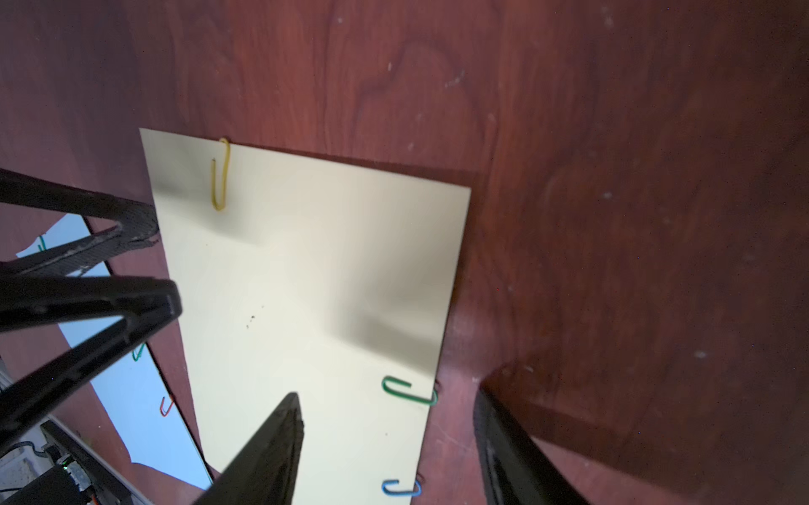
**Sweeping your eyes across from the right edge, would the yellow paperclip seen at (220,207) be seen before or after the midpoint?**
After.

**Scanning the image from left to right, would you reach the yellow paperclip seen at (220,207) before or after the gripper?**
Before.

